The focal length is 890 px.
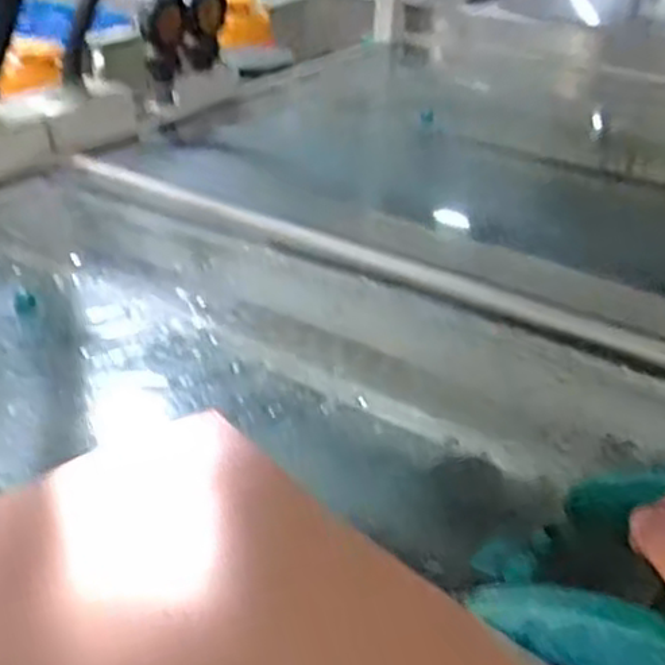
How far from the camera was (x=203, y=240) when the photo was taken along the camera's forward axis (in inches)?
41.20

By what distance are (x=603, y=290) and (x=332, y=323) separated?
31.4 centimetres

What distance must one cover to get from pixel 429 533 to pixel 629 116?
141.5 centimetres

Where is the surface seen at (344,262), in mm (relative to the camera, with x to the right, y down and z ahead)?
(11, -70, 963)

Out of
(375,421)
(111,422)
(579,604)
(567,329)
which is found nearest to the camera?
(579,604)

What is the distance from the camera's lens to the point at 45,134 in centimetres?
121.4

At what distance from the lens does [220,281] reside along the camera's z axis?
3.548 feet

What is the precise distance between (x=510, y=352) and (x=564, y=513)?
9.81 inches

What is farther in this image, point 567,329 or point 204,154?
point 204,154

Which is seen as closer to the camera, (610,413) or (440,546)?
(440,546)

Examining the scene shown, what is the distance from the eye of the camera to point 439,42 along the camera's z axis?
2.00 meters

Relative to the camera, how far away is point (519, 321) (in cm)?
90.2

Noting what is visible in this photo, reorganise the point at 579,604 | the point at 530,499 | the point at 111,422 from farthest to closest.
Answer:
the point at 111,422 → the point at 530,499 → the point at 579,604

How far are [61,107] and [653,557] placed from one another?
3.429 feet

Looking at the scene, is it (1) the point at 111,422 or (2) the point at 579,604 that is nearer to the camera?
(2) the point at 579,604

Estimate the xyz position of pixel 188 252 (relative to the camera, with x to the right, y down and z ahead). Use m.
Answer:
(-0.179, -0.094, 1.108)

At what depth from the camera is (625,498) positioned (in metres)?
0.60

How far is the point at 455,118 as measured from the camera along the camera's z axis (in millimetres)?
2052

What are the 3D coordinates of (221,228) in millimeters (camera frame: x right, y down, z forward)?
(-128, -114, 1031)

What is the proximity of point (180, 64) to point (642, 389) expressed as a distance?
98.1 cm

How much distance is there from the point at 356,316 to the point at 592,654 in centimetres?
54.0

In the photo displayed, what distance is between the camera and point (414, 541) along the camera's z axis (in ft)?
2.25

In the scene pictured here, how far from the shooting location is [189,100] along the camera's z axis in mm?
1486
